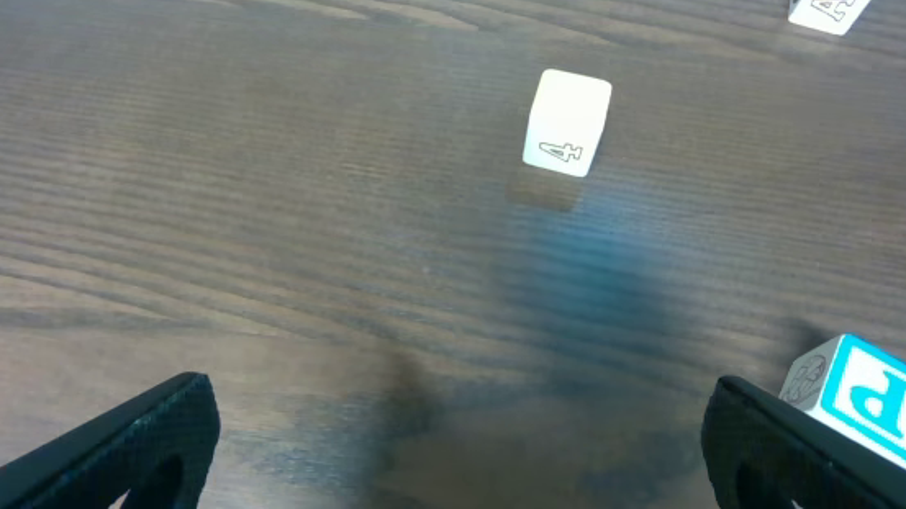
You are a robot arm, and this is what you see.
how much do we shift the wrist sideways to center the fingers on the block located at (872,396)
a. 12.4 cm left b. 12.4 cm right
b
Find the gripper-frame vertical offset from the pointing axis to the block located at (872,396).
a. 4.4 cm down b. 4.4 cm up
a
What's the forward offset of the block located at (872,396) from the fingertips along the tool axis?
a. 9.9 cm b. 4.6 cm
b
